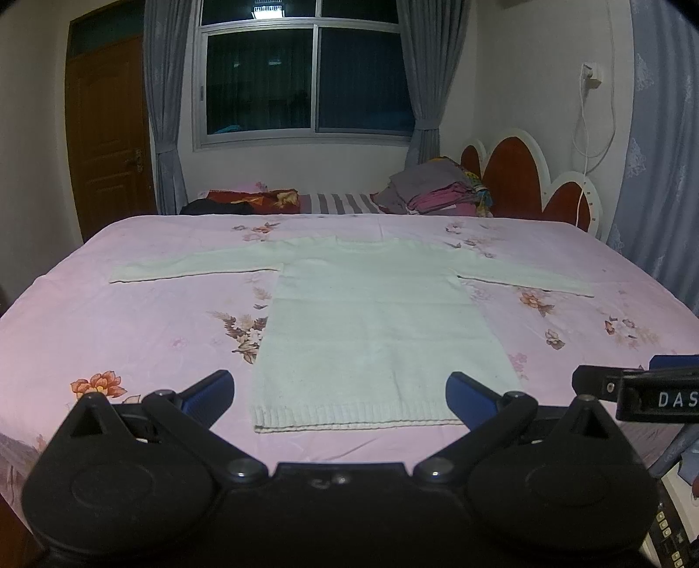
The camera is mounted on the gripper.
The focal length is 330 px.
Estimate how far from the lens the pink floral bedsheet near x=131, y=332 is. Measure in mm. ~439 mm.
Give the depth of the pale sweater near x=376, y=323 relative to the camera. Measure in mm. ~502 mm.
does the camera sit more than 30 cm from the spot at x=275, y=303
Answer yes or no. Yes.
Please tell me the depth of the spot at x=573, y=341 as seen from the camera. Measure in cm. ~47.1 cm.
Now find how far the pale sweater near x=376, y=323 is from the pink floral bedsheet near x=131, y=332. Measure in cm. ~39.5 cm.
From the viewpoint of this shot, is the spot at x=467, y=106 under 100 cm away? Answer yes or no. No.
